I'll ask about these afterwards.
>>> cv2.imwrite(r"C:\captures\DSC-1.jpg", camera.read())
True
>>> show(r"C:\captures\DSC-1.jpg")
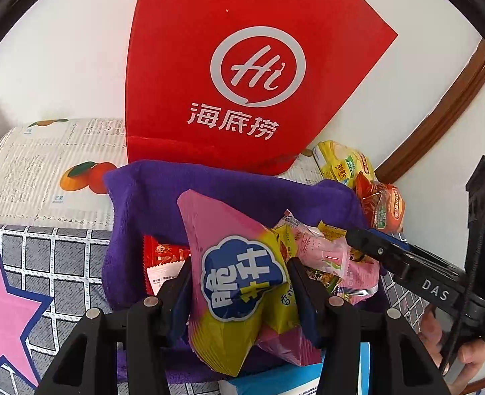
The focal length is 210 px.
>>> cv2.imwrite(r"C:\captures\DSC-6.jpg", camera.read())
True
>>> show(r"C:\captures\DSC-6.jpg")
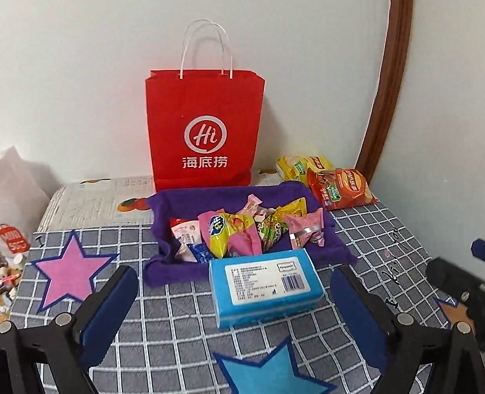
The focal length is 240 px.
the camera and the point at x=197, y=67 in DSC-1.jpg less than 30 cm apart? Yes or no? Yes.
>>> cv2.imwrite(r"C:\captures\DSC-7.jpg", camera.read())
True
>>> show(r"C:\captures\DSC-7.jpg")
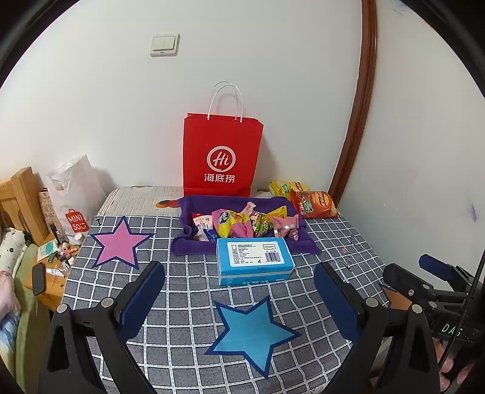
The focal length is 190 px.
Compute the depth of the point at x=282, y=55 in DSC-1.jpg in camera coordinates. Close to 14 cm.
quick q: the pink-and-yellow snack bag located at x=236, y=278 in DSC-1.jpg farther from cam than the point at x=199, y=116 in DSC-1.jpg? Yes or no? No.
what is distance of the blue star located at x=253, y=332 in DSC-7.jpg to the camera It's about 28 cm away.
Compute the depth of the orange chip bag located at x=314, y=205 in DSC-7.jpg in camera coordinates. Roughly 62 cm.
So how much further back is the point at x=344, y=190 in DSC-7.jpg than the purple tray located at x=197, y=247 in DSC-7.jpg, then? Close to 40 cm.
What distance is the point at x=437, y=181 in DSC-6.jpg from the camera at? The depth is 53 cm.
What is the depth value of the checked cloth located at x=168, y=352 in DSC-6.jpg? That's 27 cm.
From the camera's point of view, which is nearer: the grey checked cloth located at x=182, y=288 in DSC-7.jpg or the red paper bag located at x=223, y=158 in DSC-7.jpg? The grey checked cloth is nearer the lens.
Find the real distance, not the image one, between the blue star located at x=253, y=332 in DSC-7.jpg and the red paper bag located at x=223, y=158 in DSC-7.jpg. I get 46 cm.
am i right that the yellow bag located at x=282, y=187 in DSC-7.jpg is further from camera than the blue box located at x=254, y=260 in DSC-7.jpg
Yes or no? Yes.
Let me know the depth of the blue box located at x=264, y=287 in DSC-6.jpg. Approximately 32 cm.
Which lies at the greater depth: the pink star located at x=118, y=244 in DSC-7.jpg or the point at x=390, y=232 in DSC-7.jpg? Farther: the point at x=390, y=232 in DSC-7.jpg
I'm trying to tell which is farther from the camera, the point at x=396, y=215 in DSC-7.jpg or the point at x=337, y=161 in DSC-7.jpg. The point at x=337, y=161 in DSC-7.jpg is the more distant one.
